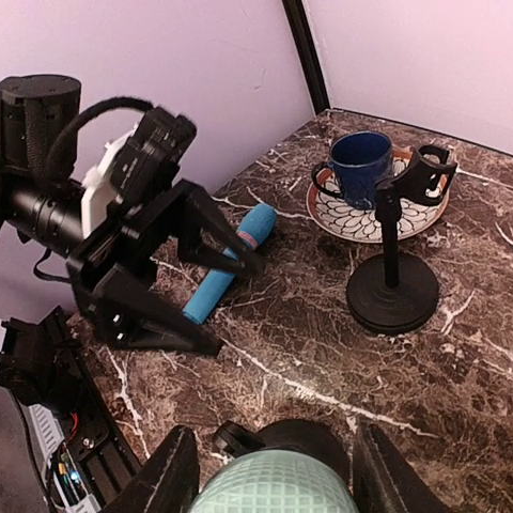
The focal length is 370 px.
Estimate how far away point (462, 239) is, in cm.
44.2
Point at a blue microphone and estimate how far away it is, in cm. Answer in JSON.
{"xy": [254, 229], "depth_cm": 52.0}
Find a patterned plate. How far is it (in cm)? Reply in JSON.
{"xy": [354, 224], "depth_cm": 50.2}
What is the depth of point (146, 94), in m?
0.559
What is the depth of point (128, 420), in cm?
40.4
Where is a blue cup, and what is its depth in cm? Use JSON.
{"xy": [354, 175], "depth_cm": 46.6}
